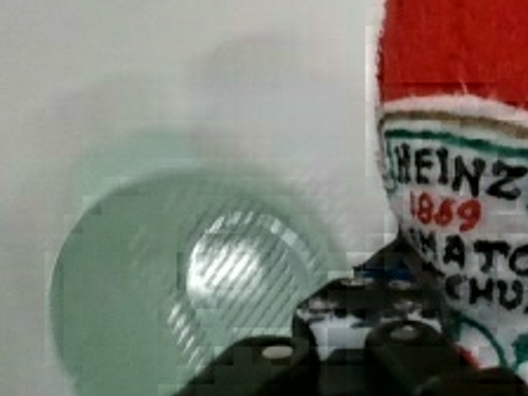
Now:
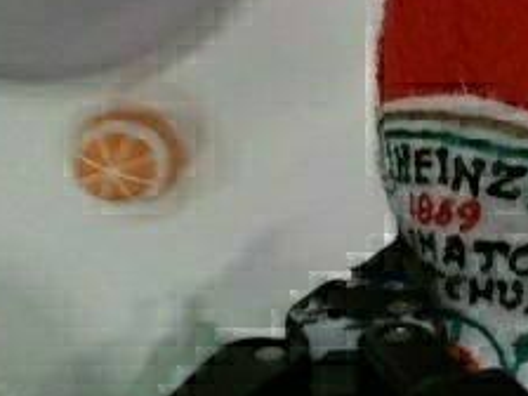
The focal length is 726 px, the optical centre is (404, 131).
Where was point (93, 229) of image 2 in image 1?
out of view
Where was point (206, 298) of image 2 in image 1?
out of view
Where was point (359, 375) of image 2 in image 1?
on the gripper
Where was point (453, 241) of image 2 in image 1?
moved
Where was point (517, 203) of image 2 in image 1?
moved
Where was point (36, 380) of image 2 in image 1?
out of view
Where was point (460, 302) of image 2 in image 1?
moved
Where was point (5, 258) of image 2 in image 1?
out of view
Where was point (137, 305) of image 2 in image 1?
out of view
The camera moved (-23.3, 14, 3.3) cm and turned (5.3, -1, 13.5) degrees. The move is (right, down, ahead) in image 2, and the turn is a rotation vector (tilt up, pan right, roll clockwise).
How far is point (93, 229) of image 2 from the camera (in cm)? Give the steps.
Same point in image 1: out of view, so can't triangulate
Depth by eye ≈ 34.6 cm
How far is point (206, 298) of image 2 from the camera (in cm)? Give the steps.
Same point in image 1: out of view, so can't triangulate
Depth by eye ≈ 34.5 cm
